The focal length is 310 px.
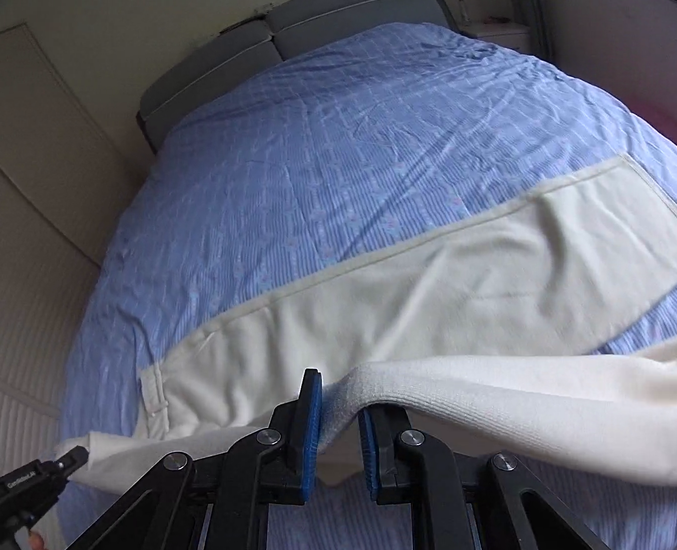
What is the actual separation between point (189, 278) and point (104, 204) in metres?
1.657

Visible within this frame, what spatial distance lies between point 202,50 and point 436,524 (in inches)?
77.61

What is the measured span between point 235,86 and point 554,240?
1.607 metres

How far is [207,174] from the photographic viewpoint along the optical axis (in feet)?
2.757

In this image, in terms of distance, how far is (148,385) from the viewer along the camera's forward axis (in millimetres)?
413

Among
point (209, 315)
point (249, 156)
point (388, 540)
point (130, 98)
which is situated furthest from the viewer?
point (130, 98)

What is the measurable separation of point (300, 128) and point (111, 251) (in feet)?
2.651

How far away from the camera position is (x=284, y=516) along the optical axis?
0.259 m

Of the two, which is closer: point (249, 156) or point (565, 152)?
point (565, 152)

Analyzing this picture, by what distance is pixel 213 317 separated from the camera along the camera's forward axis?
461mm

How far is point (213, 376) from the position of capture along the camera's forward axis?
0.386 meters

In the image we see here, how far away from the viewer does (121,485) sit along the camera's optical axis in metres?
0.128

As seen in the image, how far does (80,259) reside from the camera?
50.72 inches

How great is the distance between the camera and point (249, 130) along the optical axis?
929 millimetres

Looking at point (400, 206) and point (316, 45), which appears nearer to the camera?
point (400, 206)

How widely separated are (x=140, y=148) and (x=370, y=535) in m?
2.464

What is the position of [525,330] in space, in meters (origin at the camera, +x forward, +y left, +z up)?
(0.282, -0.199, -0.057)

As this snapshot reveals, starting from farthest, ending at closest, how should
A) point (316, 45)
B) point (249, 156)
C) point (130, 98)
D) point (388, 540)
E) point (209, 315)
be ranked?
point (130, 98), point (316, 45), point (249, 156), point (209, 315), point (388, 540)

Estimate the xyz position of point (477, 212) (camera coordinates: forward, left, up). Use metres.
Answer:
(0.395, -0.194, 0.090)

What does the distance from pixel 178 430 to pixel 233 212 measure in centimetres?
44.2

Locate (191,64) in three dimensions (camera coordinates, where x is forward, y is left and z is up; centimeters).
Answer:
(129.7, 81.9, 121.1)

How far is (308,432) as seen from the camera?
2.99 inches

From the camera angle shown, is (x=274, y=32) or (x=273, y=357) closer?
(x=273, y=357)
